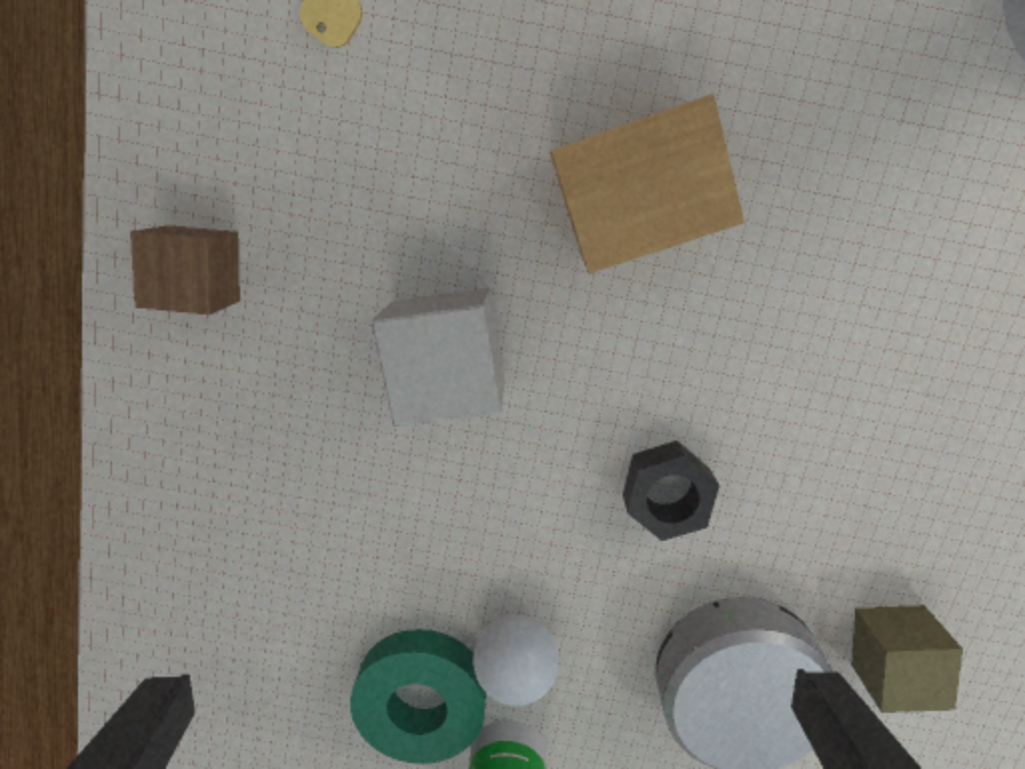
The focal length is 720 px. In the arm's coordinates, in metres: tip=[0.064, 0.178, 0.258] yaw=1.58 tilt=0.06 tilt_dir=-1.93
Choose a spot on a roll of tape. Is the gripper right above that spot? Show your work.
Roll of tape: pixel (415, 723)
Where the gripper would land: (525, 318)
Gap right in the picture: about -0.055 m
Gap up in the picture: about -0.221 m
Picture right, in the arm's axes = (cos(yaw), sin(yaw)) = (cos(1.58), sin(1.58)) = (-0.009, 1.000)
Picture up, in the arm's axes = (-sin(yaw), cos(yaw)) = (-1.000, -0.009)
Move = gap right * picture right + gap up * picture up = -0.055 * (-0.009, 1.000) + (-0.221) * (-1.000, -0.009) = (0.221, -0.053) m
Target = tip + move = (0.064, 0.178) + (0.221, -0.053) = (0.285, 0.125) m
Length of the move = sqrt(0.221^2 + (-0.053)^2) = 0.227 m
Lined up (within 0.02 m)? 0.227 >= 0.02, so no
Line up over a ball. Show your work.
Ball: pixel (515, 659)
Where the gripper would land: (525, 318)
Gap right in the picture: about -0.001 m
Gap up in the picture: about -0.157 m
Picture right, in the arm's axes = (cos(yaw), sin(yaw)) = (cos(1.58), sin(1.58)) = (-0.009, 1.000)
Picture up, in the arm's axes = (-sin(yaw), cos(yaw)) = (-1.000, -0.009)
Move = gap right * picture right + gap up * picture up = -0.001 * (-0.009, 1.000) + (-0.157) * (-1.000, -0.009) = (0.157, 0.000) m
Target = tip + move = (0.064, 0.178) + (0.157, 0.000) = (0.221, 0.178) m
Length of the move = sqrt(0.157^2 + 0.000^2) = 0.157 m
Already lined up (within 0.02 m)? 0.157 >= 0.02, so no
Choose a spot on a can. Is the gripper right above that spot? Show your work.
Can: pixel (737, 683)
Where the gripper would land: (525, 318)
Gap right in the picture: about 0.105 m
Gap up in the picture: about -0.169 m
Picture right, in the arm's axes = (cos(yaw), sin(yaw)) = (cos(1.58), sin(1.58)) = (-0.009, 1.000)
Picture up, in the arm's axes = (-sin(yaw), cos(yaw)) = (-1.000, -0.009)
Move = gap right * picture right + gap up * picture up = 0.105 * (-0.009, 1.000) + (-0.169) * (-1.000, -0.009) = (0.168, 0.107) m
Target = tip + move = (0.064, 0.178) + (0.168, 0.107) = (0.232, 0.285) m
Length of the move = sqrt(0.168^2 + 0.107^2) = 0.199 m
Lined up (within 0.02 m)? 0.199 >= 0.02, so no
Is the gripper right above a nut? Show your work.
Nut: pixel (681, 509)
Where the gripper would land: (525, 318)
Gap right in the picture: about 0.077 m
Gap up in the picture: about -0.091 m
Picture right, in the arm's axes = (cos(yaw), sin(yaw)) = (cos(1.58), sin(1.58)) = (-0.009, 1.000)
Picture up, in the arm's axes = (-sin(yaw), cos(yaw)) = (-1.000, -0.009)
Move = gap right * picture right + gap up * picture up = 0.077 * (-0.009, 1.000) + (-0.091) * (-1.000, -0.009) = (0.090, 0.078) m
Target = tip + move = (0.064, 0.178) + (0.090, 0.078) = (0.154, 0.256) m
Length of the move = sqrt(0.090^2 + 0.078^2) = 0.119 m
Lined up (within 0.02 m)? 0.119 >= 0.02, so no
